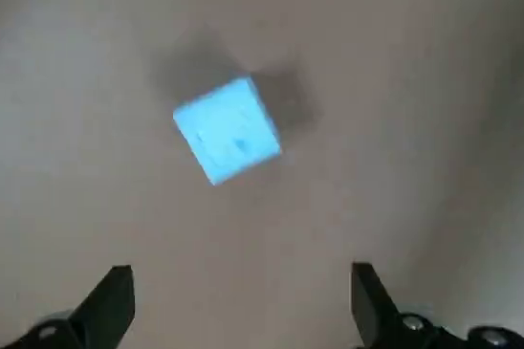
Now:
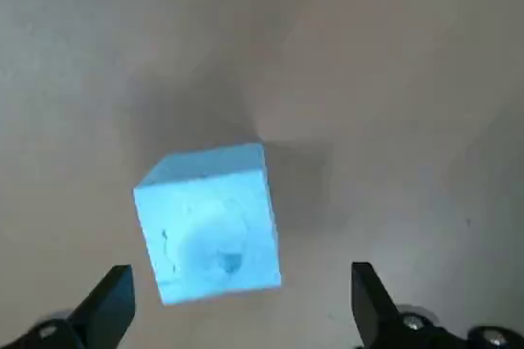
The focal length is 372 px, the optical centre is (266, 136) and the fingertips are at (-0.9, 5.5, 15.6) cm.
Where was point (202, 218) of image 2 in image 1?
[220, 121]
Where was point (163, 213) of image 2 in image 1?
[196, 124]
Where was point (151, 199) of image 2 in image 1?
[186, 117]
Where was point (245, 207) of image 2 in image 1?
[243, 106]
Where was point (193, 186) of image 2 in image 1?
[210, 102]
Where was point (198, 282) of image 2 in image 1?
[229, 163]
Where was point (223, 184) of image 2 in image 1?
[226, 95]
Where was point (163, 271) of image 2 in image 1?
[205, 162]
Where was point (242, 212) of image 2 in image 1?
[242, 110]
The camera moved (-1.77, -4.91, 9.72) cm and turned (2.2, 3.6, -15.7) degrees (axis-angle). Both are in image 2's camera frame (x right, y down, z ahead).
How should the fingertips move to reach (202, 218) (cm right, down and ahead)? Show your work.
Same point in image 1: (220, 121)
Lens distortion: small
With the camera's turn undone = (220, 121) rotated by (-2.2, -3.6, 15.7) degrees = (200, 120)
Disparity in y = 120 - 218 = -98 px
Pixels from centre = 120 - 136 = -16 px
Depth = (focal length · move down - pixels from centre · move ahead) / disparity = (372 · (-4.91) - (-16) · 9.72) / (-98) = (-1826.52 - (-155.52)) / (-98) = -1671 / (-98) = 17.1 cm
Right of the camera = (x - centre x) · depth / focal length = (202 - 266) · 17.1 / 372 = -2.9 cm
Down from the camera = (y - centre y) · depth / focal length = (218 - 136) · 17.1 / 372 = 3.8 cm
Offset = (right, down, depth) - fingertips = (-2.9, 3.8, 17.1) - (-0.9, 5.5, 15.6) = (-2.0, -1.7, 1.5) cm
Would the fingertips close on that exact spot? no
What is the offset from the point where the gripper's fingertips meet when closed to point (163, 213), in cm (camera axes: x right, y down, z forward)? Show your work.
Same point in image 1: (196, 124)
Lens distortion: small
With the camera's turn undone = (196, 124) rotated by (-2.2, -3.6, 15.7) degrees = (176, 116)
Disparity in y = 116 - 213 = -97 px
Pixels from centre = 116 - 136 = -20 px
Depth = (focal length · move down - pixels from centre · move ahead) / disparity = (372 · (-4.91) - (-20) · 9.72) / (-97) = (-1826.52 - (-194.4)) / (-97) = -1632.12 / (-97) = 16.8 cm
Right of the camera = (x - centre x) · depth / focal length = (163 - 266) · 16.8 / 372 = -4.7 cm
Down from the camera = (y - centre y) · depth / focal length = (213 - 136) · 16.8 / 372 = 3.5 cm
Offset = (right, down, depth) - fingertips = (-4.7, 3.5, 16.8) - (-0.9, 5.5, 15.6) = (-3.8, -2.0, 1.2) cm
Would the fingertips close on that exact spot? no
